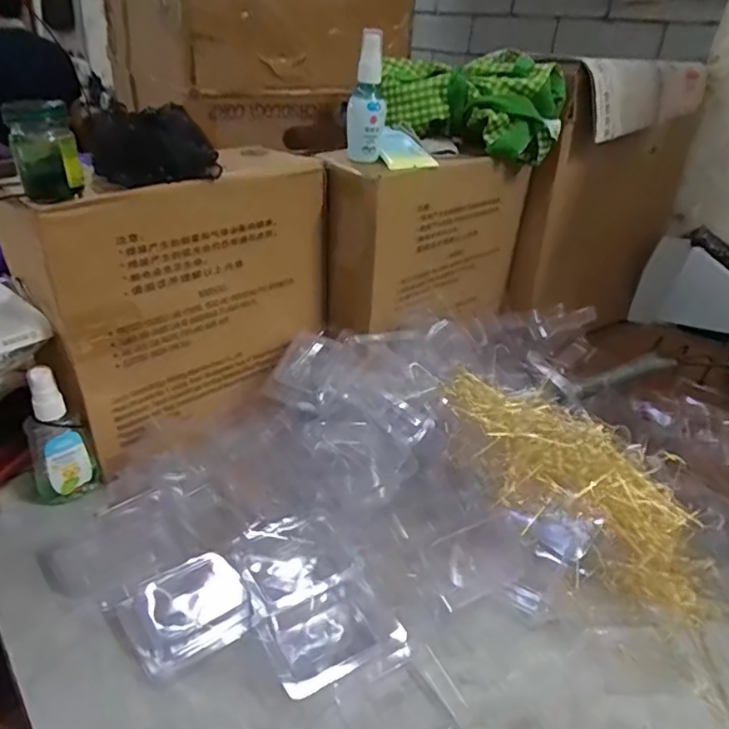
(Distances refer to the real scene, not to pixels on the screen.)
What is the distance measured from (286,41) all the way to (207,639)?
0.691 m

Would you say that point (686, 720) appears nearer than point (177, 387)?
Yes

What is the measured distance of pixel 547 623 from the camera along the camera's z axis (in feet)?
1.463

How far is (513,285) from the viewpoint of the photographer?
798 mm

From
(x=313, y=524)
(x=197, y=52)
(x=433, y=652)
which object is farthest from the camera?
(x=197, y=52)

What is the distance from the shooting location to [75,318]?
476mm

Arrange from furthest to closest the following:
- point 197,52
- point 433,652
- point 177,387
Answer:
point 197,52 → point 177,387 → point 433,652

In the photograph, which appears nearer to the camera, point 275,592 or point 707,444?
point 275,592

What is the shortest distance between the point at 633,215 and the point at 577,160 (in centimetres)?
18.6

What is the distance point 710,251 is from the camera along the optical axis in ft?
2.946

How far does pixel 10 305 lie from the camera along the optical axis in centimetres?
49.1

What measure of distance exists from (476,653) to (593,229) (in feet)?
2.095

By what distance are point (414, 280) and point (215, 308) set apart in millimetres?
231

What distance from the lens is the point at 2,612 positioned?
444 mm

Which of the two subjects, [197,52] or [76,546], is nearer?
[76,546]

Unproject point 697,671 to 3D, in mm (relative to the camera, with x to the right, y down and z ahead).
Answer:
(246, 226, 420)

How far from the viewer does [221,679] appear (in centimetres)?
39.9

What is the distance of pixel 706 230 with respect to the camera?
0.893 metres

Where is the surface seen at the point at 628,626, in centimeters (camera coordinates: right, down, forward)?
(20.7, 20.5, 44.6)

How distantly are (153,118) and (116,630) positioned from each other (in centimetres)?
41.7

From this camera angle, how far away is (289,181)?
567mm

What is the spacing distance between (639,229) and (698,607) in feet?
1.994

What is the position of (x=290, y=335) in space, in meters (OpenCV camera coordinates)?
(-0.083, -0.032, 0.645)
